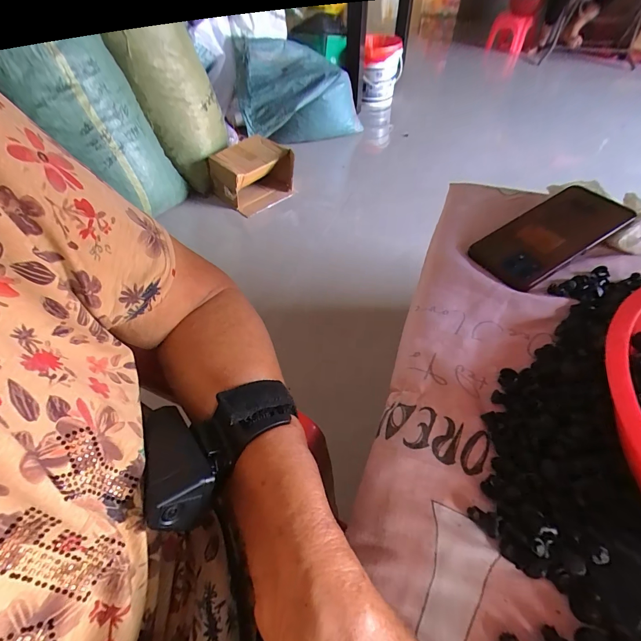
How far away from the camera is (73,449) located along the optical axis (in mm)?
154

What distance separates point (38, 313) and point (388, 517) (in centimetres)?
22.6

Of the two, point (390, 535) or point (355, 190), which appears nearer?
point (390, 535)

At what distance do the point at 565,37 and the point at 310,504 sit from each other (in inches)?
106.39

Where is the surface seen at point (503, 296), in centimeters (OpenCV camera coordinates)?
(17.4, -2.3, 32.3)

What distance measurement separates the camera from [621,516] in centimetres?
19.2

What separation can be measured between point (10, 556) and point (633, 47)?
9.530ft

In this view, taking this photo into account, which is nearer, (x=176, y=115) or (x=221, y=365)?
(x=221, y=365)

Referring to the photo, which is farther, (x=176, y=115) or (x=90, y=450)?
(x=176, y=115)

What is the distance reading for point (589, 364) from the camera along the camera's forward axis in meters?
0.257

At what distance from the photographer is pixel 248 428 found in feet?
0.649

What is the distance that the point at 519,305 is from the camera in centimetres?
31.7

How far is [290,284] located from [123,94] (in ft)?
2.815

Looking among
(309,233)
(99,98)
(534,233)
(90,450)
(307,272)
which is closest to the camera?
(90,450)

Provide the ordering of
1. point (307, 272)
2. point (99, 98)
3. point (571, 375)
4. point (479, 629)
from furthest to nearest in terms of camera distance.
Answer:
point (307, 272), point (99, 98), point (571, 375), point (479, 629)

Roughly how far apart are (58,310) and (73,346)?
2.5 centimetres

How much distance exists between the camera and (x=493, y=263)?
0.346m

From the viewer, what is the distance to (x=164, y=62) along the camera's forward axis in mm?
1019

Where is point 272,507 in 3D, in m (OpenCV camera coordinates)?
(-0.024, 0.092, 0.167)

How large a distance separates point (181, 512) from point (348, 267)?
128.3 cm

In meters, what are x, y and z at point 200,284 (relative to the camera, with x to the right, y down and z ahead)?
(-0.090, -0.027, 0.255)

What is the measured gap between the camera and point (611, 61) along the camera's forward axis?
70.99 inches

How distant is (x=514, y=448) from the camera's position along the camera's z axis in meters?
0.232
